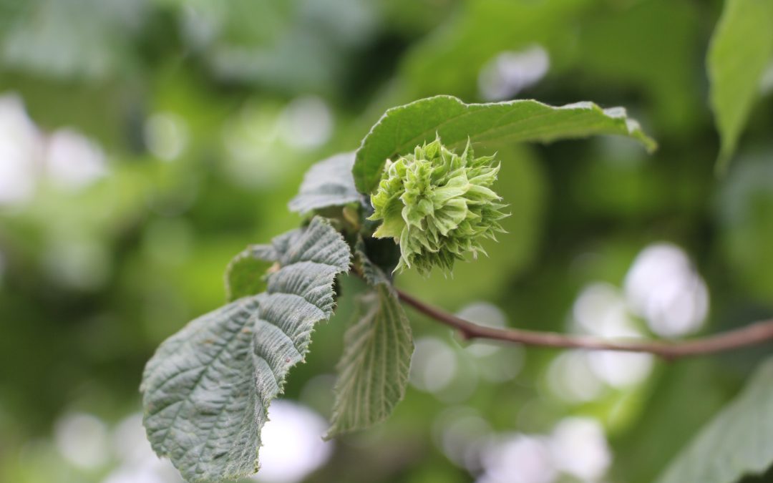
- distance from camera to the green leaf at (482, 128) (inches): 13
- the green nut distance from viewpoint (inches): 12
